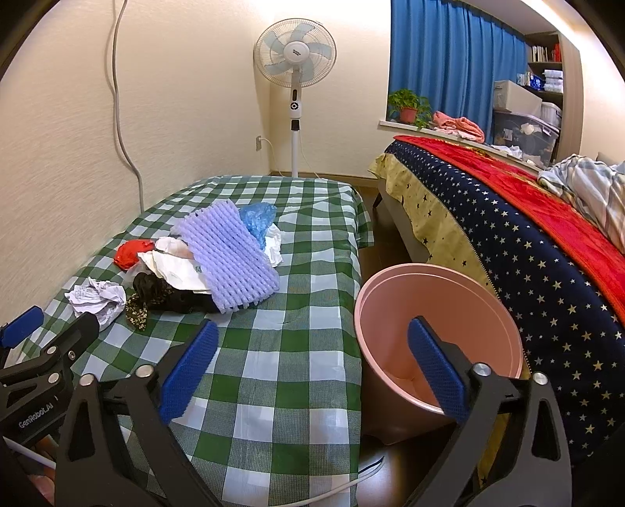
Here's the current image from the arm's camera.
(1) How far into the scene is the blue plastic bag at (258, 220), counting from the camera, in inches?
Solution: The blue plastic bag at (258, 220) appears at a camera distance of 12.6 inches.
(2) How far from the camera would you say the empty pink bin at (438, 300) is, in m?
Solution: Along the camera's viewing axis, the empty pink bin at (438, 300) is 0.361 meters out.
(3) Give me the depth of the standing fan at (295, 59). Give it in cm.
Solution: Measured from the camera, the standing fan at (295, 59) is 92.0 centimeters away.
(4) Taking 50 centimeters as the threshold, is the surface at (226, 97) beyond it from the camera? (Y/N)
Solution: Y
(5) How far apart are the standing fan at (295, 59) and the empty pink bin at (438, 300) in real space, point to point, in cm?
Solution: The distance separating the standing fan at (295, 59) and the empty pink bin at (438, 300) is roughly 125.6 centimeters.
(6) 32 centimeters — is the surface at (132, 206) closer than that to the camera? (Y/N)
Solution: N
